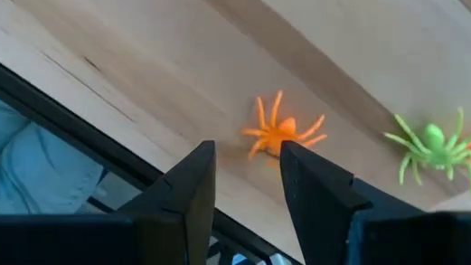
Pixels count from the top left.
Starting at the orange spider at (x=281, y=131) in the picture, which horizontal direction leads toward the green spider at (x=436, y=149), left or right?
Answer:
Right
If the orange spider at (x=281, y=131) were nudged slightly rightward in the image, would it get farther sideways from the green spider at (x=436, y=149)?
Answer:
No
